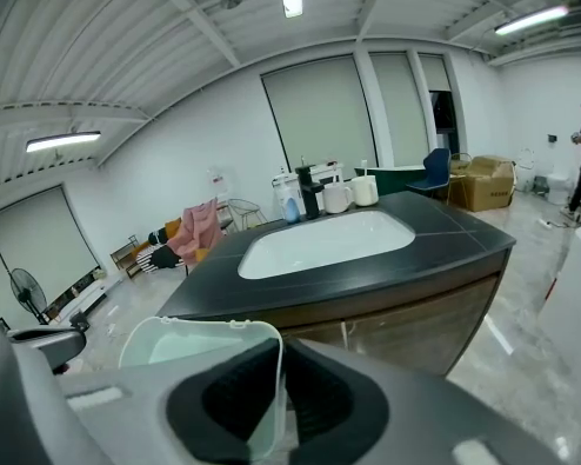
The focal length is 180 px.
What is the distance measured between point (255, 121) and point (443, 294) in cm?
321.1

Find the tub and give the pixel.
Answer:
[188, 351]

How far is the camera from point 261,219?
318.0 centimetres

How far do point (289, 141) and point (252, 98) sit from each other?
3.146ft

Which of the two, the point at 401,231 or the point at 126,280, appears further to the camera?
the point at 126,280

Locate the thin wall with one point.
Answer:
(280, 389)

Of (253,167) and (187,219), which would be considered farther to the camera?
(253,167)

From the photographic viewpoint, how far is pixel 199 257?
1.669 m

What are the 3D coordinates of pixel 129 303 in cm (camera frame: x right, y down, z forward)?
(-253.5, 105.3, 205.7)

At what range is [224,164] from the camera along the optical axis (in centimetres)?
290.2

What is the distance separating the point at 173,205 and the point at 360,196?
3659 millimetres

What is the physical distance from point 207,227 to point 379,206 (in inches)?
80.80

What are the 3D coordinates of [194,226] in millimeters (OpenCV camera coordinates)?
(-1347, -102, 2316)

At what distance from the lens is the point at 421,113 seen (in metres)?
2.475

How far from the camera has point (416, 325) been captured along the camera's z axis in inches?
11.42

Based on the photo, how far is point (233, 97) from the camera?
8.297 feet

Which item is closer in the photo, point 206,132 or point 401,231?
point 401,231

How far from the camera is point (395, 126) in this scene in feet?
8.595

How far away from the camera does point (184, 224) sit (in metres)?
2.355
